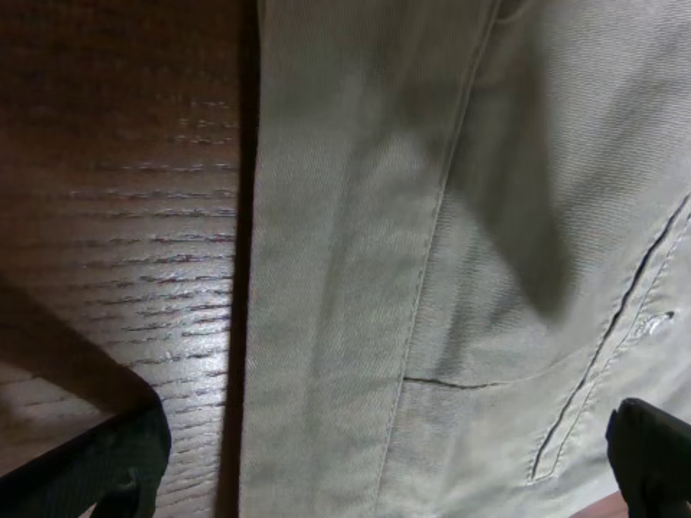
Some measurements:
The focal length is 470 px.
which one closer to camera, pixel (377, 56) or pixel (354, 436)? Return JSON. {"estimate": "pixel (377, 56)"}
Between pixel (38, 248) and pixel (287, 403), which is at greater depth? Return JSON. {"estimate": "pixel (287, 403)"}
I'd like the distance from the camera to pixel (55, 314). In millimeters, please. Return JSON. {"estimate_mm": 84}
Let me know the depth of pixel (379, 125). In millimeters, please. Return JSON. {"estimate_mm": 89}
